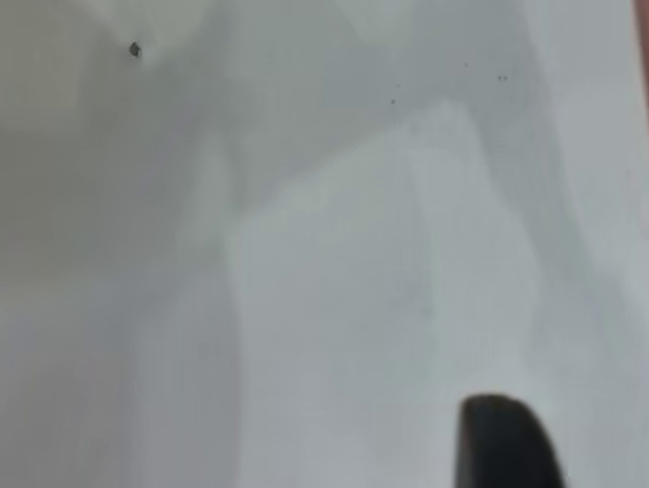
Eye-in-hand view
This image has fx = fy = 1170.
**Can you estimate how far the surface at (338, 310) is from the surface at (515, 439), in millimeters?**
approx. 81mm

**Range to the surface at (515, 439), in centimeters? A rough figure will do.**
approx. 12cm

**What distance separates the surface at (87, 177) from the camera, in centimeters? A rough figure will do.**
approx. 15cm

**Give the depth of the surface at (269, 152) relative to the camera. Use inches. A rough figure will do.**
approx. 7in

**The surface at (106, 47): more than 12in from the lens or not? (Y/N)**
N

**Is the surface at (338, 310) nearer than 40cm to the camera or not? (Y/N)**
Y

